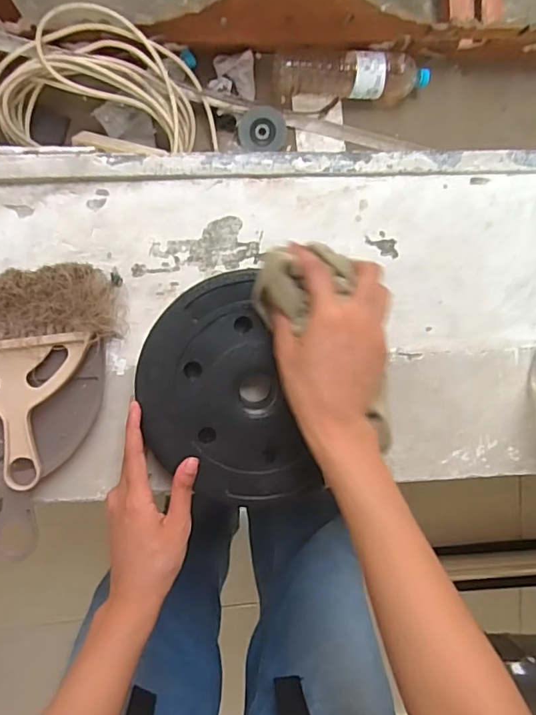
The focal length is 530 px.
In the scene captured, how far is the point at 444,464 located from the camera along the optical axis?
48.6 centimetres

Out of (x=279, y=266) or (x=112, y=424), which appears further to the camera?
(x=112, y=424)

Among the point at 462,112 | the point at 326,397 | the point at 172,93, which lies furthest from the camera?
the point at 462,112

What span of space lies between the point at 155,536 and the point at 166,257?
22.6 centimetres

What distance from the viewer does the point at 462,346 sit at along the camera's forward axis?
1.553ft

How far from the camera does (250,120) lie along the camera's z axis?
1.070 meters

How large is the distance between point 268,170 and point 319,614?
1.534 ft

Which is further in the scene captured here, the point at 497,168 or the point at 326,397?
the point at 497,168

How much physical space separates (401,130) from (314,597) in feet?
3.186

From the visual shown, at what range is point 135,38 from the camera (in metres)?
0.949

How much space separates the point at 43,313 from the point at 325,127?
34.04 inches

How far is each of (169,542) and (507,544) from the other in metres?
1.008

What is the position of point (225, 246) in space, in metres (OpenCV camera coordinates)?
(-0.037, -0.096, 0.453)

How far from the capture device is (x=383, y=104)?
43.76 inches

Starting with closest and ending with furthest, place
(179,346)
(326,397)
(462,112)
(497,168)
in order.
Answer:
(326,397), (179,346), (497,168), (462,112)

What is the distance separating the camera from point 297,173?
0.454 metres

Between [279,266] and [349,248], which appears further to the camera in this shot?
[349,248]

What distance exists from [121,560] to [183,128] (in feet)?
2.889

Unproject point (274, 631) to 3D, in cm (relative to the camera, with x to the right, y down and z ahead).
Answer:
(0.7, 31.0, 59.3)

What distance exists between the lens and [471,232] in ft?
1.546

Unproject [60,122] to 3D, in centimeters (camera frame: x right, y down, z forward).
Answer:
(-43.2, -48.8, 109.6)

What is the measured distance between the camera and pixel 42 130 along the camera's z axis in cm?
108.1

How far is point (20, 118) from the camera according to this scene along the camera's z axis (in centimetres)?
103.7
